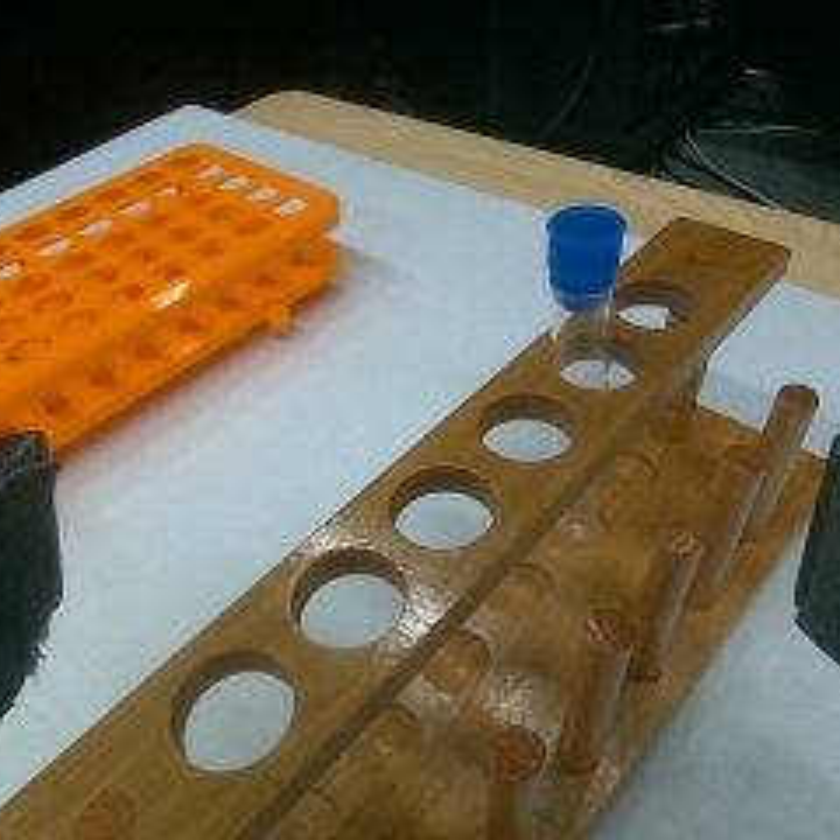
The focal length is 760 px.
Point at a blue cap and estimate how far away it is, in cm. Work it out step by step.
Position in the image: (582, 229)
Endpoints: (586, 208), (586, 309)
Size in the image = 309 − 208 = 101 px
Physical size ≈ 2.2 cm
Depth = focal length × physical size / size in the image = 760 × 2.2 / 101 = 16.6 cm
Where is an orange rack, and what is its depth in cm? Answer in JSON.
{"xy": [54, 323], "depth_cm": 30.4}
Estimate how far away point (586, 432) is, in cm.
17.4
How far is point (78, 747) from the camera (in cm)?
13.4
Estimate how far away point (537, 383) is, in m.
0.188
